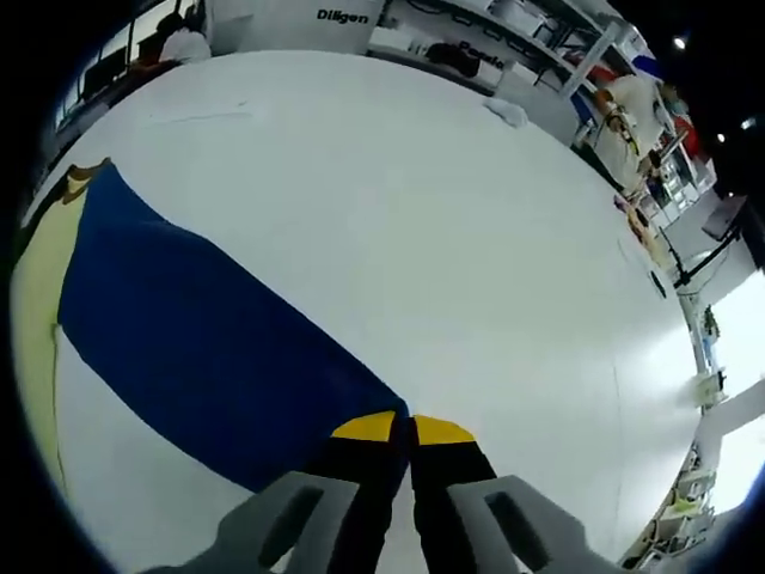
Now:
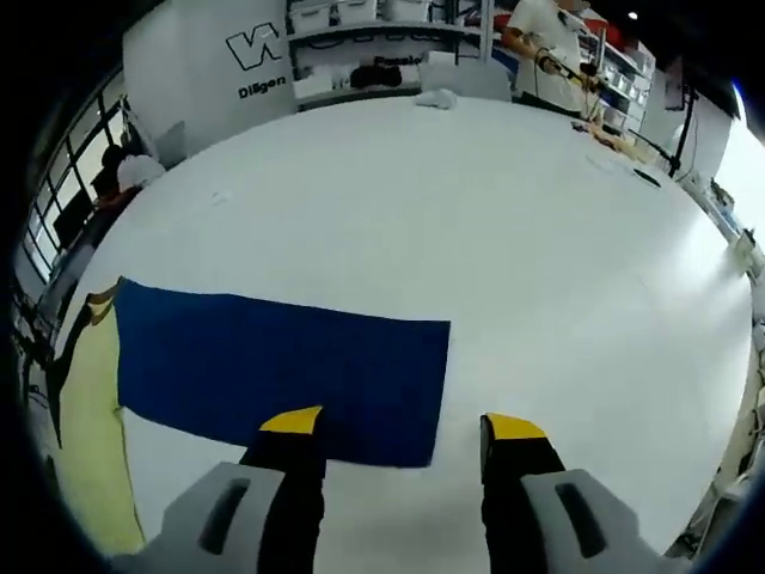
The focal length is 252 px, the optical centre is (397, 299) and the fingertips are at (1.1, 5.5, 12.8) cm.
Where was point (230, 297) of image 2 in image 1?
[200, 239]
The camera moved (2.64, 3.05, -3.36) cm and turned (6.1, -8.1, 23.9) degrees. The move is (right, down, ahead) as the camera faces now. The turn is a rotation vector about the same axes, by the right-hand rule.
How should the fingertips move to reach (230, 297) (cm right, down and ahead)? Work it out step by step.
Same point in image 1: (200, 239)
Lens distortion: too large to triangulate
Depth: about 17.7 cm
Right of the camera: about -14.0 cm
Down from the camera: about -0.2 cm
Offset = (right, down, depth) - fingertips = (-14.0, -0.2, 17.7) - (1.1, 5.5, 12.8) = (-15.1, -5.7, 4.9) cm
Would closing now pinch that exact spot? no
